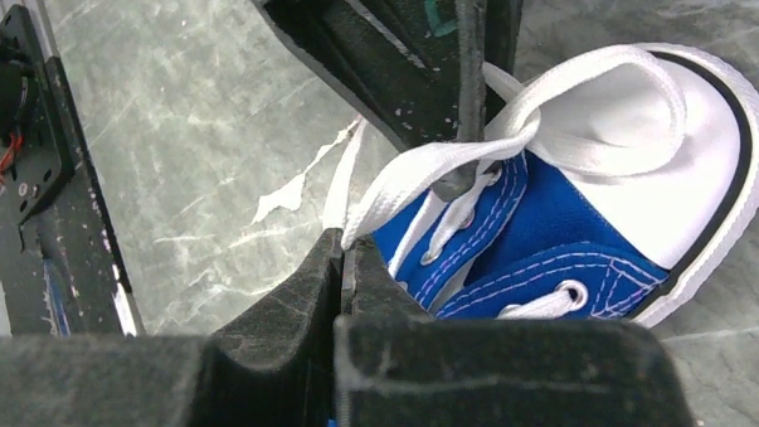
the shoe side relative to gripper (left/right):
right
